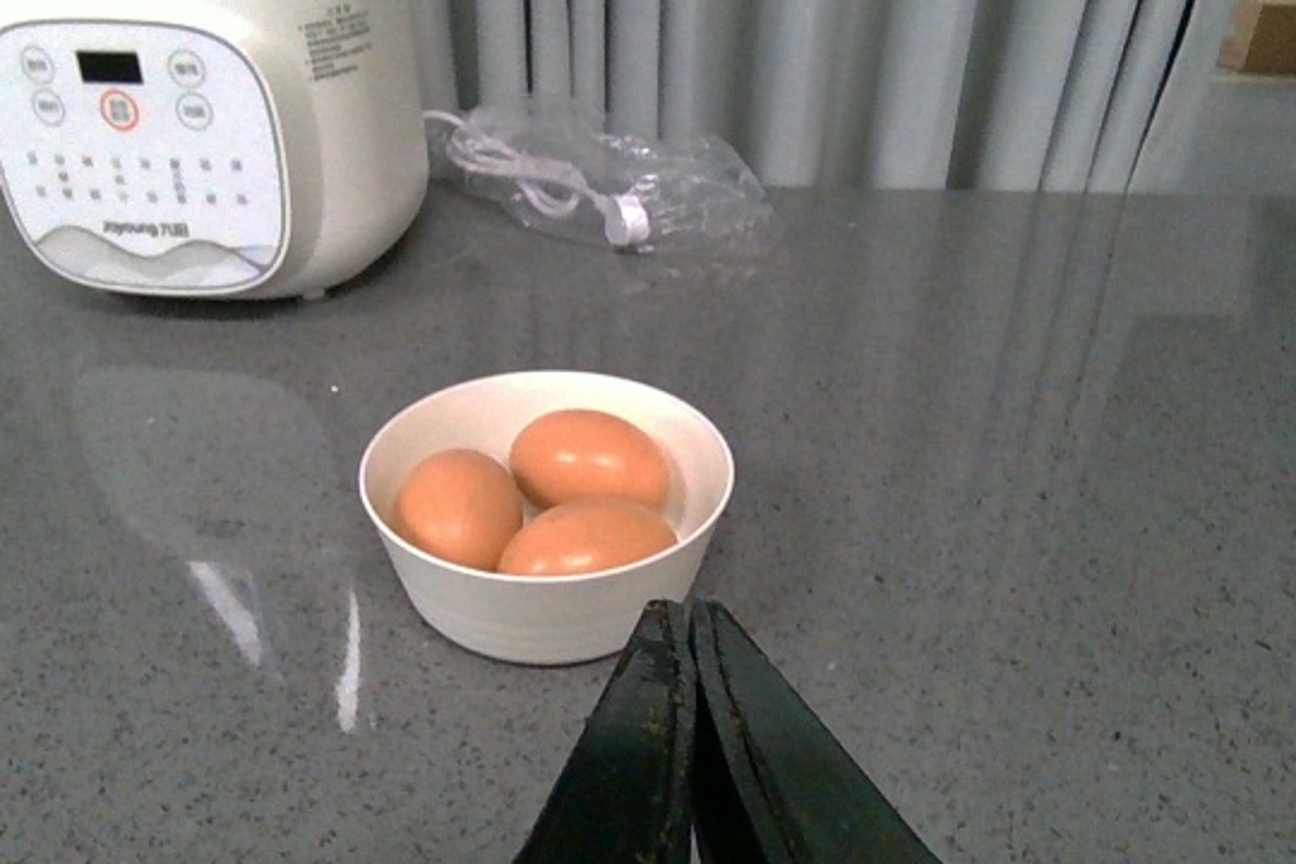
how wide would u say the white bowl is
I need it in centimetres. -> 10.9
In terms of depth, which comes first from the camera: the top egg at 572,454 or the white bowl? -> white bowl
